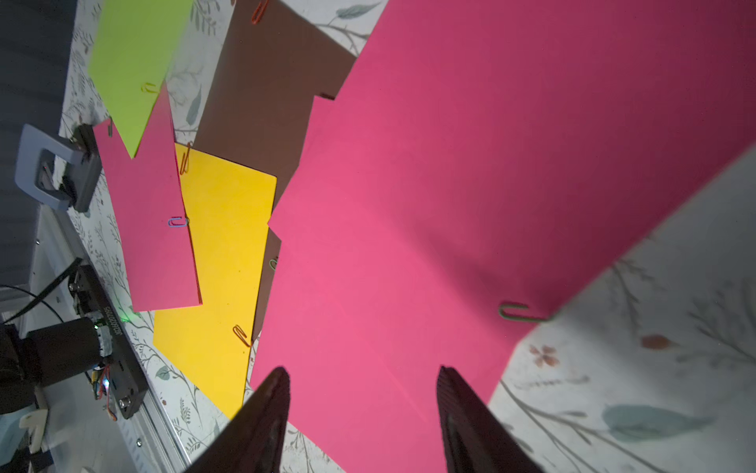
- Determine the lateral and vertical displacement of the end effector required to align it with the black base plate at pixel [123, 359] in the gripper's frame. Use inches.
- You'd move 11.6 inches to the left and 7.2 inches down.
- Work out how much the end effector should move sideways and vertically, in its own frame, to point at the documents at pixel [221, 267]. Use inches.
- The in-plane displacement from the gripper axis to the documents at pixel [221, 267] amounts to 4.9 inches to the left and 1.5 inches down.
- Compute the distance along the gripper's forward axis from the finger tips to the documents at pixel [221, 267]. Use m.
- That'd be 0.125 metres.
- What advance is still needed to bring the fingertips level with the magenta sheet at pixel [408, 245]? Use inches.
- I'd say 2.4 inches.
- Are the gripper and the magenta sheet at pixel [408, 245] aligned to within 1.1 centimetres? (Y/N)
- N
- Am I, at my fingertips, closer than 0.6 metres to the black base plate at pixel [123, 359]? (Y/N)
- Y
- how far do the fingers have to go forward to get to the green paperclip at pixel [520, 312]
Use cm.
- Still 3.1 centimetres.
